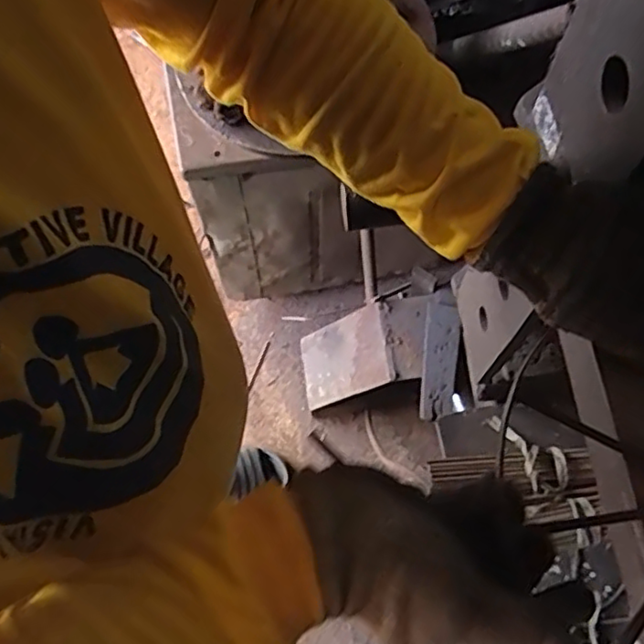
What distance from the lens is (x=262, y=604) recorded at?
268mm

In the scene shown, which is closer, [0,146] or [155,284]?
[0,146]

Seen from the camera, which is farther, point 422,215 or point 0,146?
point 422,215

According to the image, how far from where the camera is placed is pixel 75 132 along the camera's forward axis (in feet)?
0.807

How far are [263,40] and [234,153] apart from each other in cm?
60.0

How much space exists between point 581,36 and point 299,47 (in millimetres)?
194

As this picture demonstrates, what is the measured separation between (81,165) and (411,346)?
35.94 inches

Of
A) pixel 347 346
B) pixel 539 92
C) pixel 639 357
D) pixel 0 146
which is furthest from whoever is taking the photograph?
pixel 347 346

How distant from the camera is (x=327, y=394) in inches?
47.67

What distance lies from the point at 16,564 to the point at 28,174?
151mm

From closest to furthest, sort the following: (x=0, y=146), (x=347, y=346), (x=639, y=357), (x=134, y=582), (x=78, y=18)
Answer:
(x=0, y=146)
(x=78, y=18)
(x=134, y=582)
(x=639, y=357)
(x=347, y=346)

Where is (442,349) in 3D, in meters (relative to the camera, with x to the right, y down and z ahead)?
(0.209, 0.047, 1.088)

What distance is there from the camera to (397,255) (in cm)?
134.0

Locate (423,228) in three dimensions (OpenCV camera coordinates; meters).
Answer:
(0.059, -0.054, 0.367)

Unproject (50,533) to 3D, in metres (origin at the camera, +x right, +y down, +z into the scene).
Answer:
(-0.129, 0.100, 0.297)

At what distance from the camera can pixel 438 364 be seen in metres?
1.083

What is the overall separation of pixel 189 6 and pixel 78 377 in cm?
18.4

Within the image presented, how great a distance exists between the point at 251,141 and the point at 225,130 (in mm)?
27

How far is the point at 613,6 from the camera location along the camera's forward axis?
0.350 meters

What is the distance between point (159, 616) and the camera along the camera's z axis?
269 millimetres

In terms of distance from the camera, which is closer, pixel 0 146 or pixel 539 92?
pixel 0 146

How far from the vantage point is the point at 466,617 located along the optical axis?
265 millimetres

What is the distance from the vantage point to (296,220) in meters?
1.113
